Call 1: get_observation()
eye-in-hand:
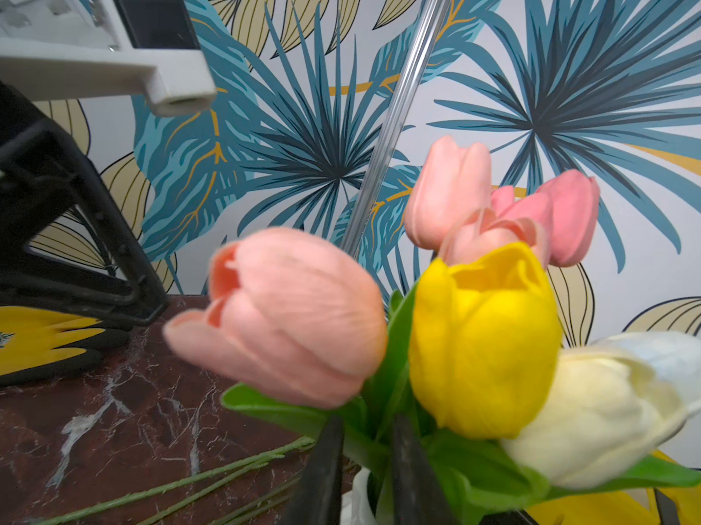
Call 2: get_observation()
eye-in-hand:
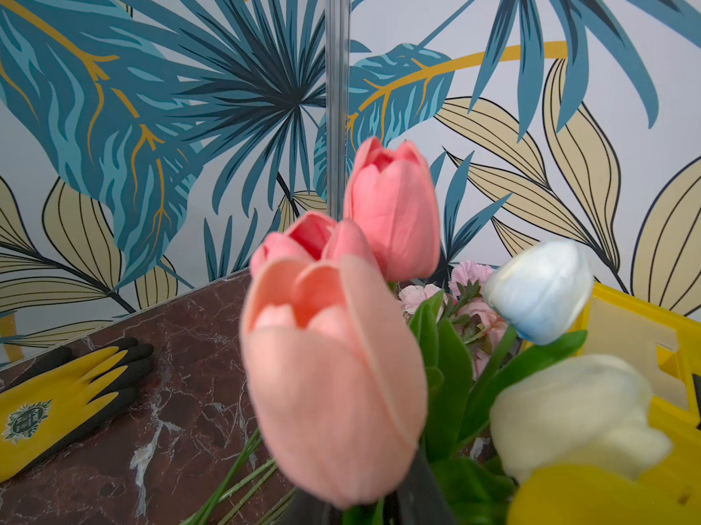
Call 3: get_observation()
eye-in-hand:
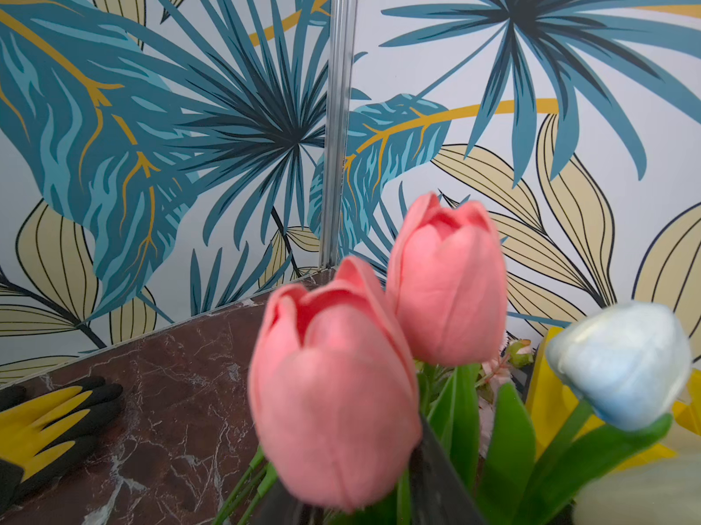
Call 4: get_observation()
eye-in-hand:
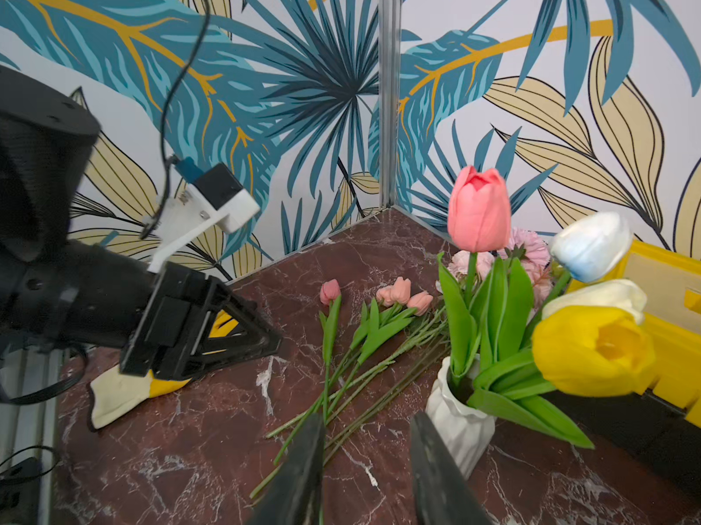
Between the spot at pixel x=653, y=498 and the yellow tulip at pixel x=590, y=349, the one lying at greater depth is the spot at pixel x=653, y=498.
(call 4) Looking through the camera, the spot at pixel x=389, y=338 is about 48.7 cm away.
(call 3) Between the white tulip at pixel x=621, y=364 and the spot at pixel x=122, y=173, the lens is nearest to the white tulip at pixel x=621, y=364.
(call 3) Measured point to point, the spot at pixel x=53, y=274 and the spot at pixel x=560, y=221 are 69.1 cm apart.
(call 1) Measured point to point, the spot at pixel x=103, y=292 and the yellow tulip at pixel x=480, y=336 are 15.6 cm apart.
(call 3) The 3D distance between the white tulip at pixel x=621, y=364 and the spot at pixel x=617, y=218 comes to 33.4 cm.
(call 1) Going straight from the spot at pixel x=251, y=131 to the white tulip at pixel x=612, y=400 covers 58.6 cm.
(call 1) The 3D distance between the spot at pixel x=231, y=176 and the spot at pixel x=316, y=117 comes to 19.8 cm.
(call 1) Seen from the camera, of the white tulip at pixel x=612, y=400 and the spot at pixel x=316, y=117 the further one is the spot at pixel x=316, y=117.
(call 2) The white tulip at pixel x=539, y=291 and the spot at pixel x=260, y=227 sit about 60.8 cm from each other.
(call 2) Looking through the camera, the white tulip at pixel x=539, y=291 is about 11.0 cm away.
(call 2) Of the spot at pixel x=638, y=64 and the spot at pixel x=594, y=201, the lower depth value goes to the spot at pixel x=638, y=64.
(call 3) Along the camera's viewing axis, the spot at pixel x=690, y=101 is 26.6 cm out.
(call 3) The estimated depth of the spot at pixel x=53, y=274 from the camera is 43.4 cm.
